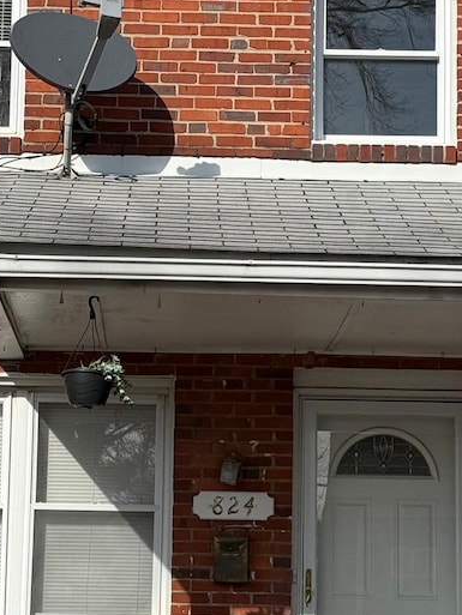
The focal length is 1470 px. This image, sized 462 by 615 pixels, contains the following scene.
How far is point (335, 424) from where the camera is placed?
30.1ft

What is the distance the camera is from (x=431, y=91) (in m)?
9.57

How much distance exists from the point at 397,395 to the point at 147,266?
8.32ft

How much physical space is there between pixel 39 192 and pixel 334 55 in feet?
7.77

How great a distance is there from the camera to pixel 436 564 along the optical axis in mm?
9028

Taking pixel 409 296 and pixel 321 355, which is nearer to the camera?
pixel 409 296

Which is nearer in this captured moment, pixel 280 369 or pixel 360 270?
pixel 360 270

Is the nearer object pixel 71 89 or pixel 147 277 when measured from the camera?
pixel 147 277

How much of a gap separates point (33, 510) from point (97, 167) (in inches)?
85.0

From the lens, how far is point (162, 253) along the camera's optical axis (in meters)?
7.23

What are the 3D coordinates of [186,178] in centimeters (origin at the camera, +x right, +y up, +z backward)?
(-28, 80, -909)

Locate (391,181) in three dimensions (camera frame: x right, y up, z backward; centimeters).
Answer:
(100, 78, -912)

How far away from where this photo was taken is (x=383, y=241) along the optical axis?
749 centimetres

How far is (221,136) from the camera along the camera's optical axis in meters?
9.28

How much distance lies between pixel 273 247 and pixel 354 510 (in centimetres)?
247

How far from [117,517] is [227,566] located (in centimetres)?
76

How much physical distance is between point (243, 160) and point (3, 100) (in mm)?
1602

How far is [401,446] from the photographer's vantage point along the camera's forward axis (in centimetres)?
921

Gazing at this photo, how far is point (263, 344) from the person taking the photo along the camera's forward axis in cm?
896

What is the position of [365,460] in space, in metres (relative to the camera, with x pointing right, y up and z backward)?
(0.84, -0.96, -9.19)

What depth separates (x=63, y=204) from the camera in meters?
8.01
